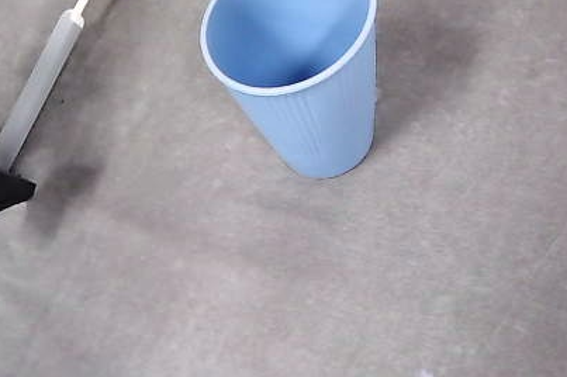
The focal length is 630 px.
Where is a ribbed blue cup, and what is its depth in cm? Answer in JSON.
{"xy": [289, 24], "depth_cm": 34.6}
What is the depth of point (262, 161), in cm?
40.3
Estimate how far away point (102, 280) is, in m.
0.415
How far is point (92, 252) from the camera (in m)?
0.425
